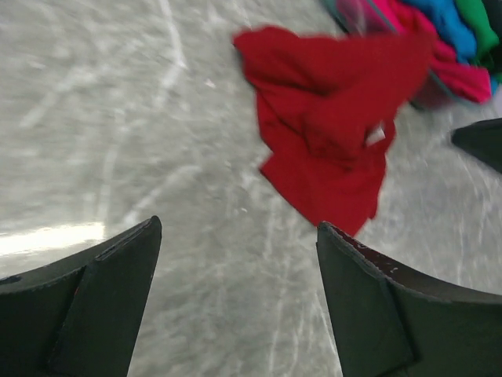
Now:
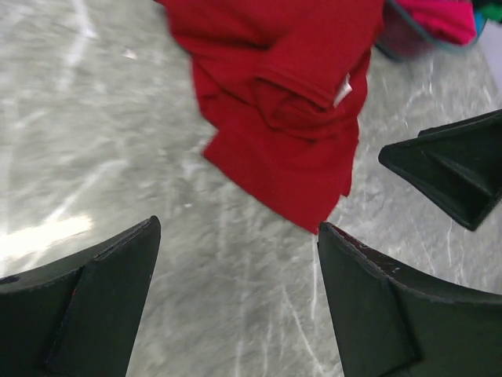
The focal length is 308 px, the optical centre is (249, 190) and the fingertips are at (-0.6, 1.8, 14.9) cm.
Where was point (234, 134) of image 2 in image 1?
[285, 156]
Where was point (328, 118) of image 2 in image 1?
[361, 153]
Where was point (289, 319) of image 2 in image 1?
[317, 318]
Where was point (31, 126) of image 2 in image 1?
[133, 130]
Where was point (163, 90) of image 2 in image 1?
[232, 114]
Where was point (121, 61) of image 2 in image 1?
[202, 88]
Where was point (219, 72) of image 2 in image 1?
[278, 105]
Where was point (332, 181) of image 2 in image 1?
[361, 205]
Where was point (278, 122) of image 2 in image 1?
[321, 152]
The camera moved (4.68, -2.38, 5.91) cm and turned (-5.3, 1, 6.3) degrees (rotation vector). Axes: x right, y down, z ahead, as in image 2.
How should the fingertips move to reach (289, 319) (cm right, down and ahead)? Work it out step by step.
Same point in image 1: (317, 318)
Lens distortion: small
Without the rotation = (317, 318) rotated by (5.3, -1, -6.3) degrees = (321, 278)
Parallax in y = 278 - 319 = -41 px
Pixels from centre = 278 - 190 = 88 px
Depth = (focal length * move down - pixels from centre * move ahead) / parallax = (308 * (-2.38) - 88 * 5.91) / (-41) = (-733.04 - 520.08) / (-41) = -1253.12 / (-41) = 30.6 cm
Right of the camera = (x - centre x) * depth / focal length = (289 - 249) * 30.6 / 308 = 4.0 cm
Down from the camera = (y - centre y) * depth / focal length = (319 - 190) * 30.6 / 308 = 12.8 cm
From the fingertips = (right, down, depth) - fingertips = (4.0, 12.8, 30.6) - (-0.6, 1.8, 14.9) = (4.6, 11.0, 15.7) cm
Is that point where the fingertips would close? no
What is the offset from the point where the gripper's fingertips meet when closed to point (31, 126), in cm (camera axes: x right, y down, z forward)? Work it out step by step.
Same point in image 1: (133, 130)
Lens distortion: small
Without the rotation = (133, 130) rotated by (5.3, -1, -6.3) degrees = (117, 113)
Parallax in x = 117 - 31 = 86 px
Pixels from centre = 117 - 249 = -132 px
Depth = (focal length * move right - pixels from centre * move ahead) / parallax = (308 * 4.68 - (-132) * 5.91) / 86 = (1441.44 - (-780.12)) / 86 = 2221.56 / 86 = 25.8 cm
Right of the camera ≈ -18.5 cm
Down from the camera ≈ -5.5 cm
From the fingertips = (right, down, depth) - fingertips = (-18.5, -5.5, 25.8) - (-0.6, 1.8, 14.9) = (-17.9, -7.3, 10.9) cm
Is that point where the fingertips would close? no
